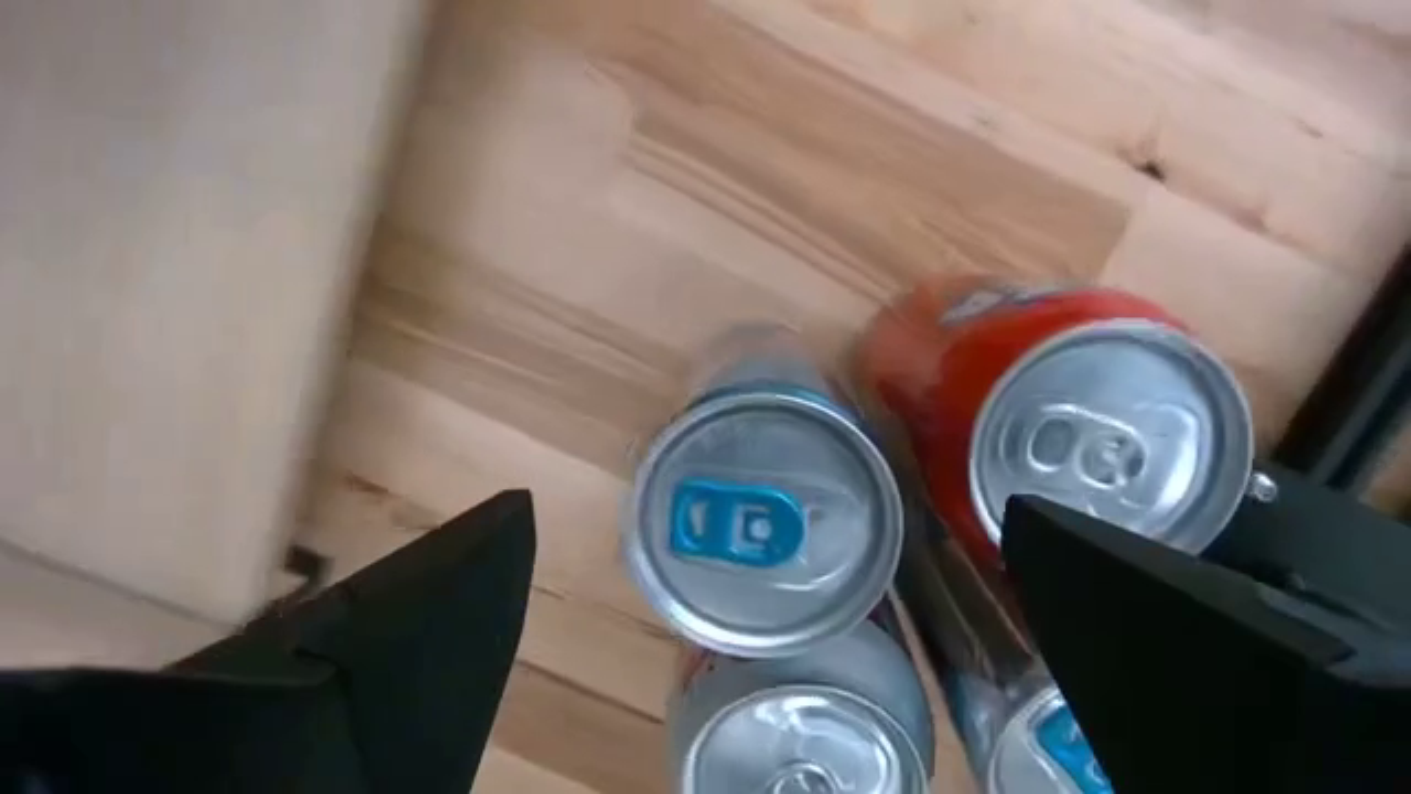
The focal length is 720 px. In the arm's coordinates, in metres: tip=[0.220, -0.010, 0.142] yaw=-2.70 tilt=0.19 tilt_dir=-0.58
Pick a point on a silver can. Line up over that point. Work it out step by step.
Silver can: at (761, 526)
Going straight down, the gripper lands at: (788, 469)
Offset right in the image ≈ -0.004 m
Offset up in the image ≈ -0.011 m
Image right, in the arm's axes = (cos(yaw), sin(yaw)) = (cos(-2.70), sin(-2.70)) = (-0.904, -0.427)
Image up, in the arm's axes = (-sin(yaw), cos(yaw)) = (0.427, -0.904)
Move = offset right · image right + offset up · image up = -0.004 · (-0.904, -0.427) + (-0.011) · (0.427, -0.904) = (-0.001, 0.012) m
Goal = tip + move = (0.220, -0.010) + (-0.001, 0.012) = (0.219, 0.002) m
Length of the move = √((-0.001)² + 0.012²) = 0.012 m
Lined up before moving (within 0.02 m)? 0.012 < 0.02, so yes
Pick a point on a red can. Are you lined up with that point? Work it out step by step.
Red can: at (1061, 398)
Going straight down, the gripper lands at: (788, 469)
Offset right in the image ≈ 0.053 m
Offset up in the image ≈ 0.011 m
Image right, in the arm's axes = (cos(yaw), sin(yaw)) = (cos(-2.70), sin(-2.70)) = (-0.904, -0.427)
Image up, in the arm's axes = (-sin(yaw), cos(yaw)) = (0.427, -0.904)
Move = offset right · image right + offset up · image up = 0.053 · (-0.904, -0.427) + 0.011 · (0.427, -0.904) = (-0.043, -0.033) m
Goal = tip + move = (0.220, -0.010) + (-0.043, -0.033) = (0.177, -0.043) m
Length of the move = √((-0.043)² + (-0.033)²) = 0.054 m
Lined up (within 0.02 m)? 0.054 ≥ 0.02, so no
